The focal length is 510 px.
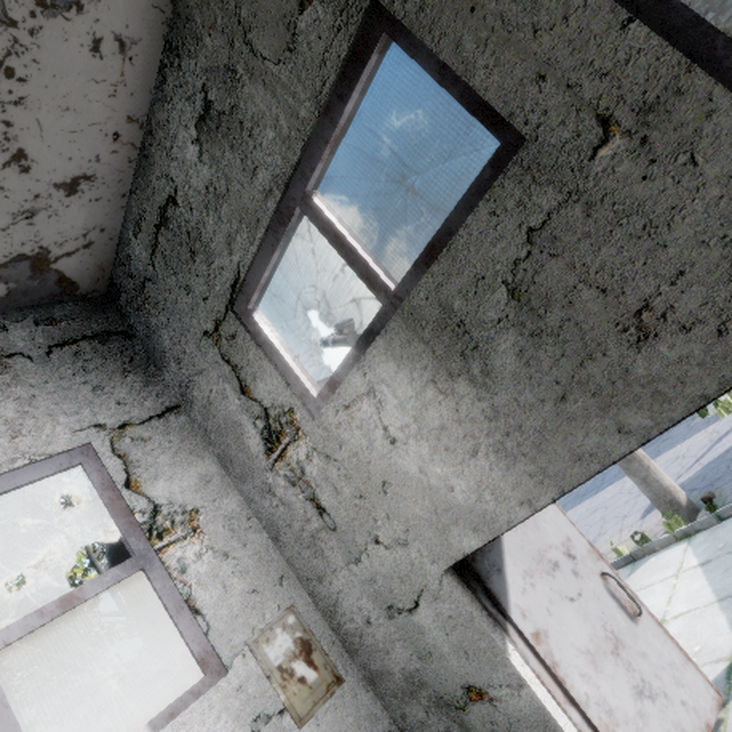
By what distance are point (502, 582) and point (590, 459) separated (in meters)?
1.57

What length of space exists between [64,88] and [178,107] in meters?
0.85

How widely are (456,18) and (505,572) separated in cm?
377

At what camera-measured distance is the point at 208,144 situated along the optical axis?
14.2 ft

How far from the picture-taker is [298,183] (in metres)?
3.84

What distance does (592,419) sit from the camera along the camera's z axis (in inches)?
111

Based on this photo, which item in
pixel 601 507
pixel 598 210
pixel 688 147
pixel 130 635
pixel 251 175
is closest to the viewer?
pixel 688 147

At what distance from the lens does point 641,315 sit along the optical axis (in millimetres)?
2537

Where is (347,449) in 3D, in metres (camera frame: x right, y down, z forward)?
(-0.15, 0.69, 4.19)

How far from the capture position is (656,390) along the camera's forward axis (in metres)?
2.58

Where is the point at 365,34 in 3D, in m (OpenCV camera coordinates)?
(0.00, -2.05, 3.17)

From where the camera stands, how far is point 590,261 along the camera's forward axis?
2626 millimetres

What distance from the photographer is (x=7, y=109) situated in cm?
400

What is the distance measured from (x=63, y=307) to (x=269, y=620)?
4078 mm

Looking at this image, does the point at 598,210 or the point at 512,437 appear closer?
the point at 598,210

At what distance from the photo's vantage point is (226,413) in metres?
5.21

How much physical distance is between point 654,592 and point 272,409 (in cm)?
573

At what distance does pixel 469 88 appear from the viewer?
2.84 meters

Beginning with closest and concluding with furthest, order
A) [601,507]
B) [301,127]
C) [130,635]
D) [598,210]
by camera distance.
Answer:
1. [598,210]
2. [301,127]
3. [130,635]
4. [601,507]

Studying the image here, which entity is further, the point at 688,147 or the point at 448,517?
the point at 448,517

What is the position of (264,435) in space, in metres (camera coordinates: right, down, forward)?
(-0.96, 0.66, 4.88)

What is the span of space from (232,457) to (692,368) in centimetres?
426

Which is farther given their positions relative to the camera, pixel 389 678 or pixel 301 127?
pixel 389 678
